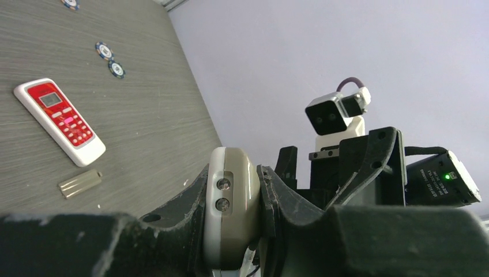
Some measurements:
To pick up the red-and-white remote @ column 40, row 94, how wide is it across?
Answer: 53 mm
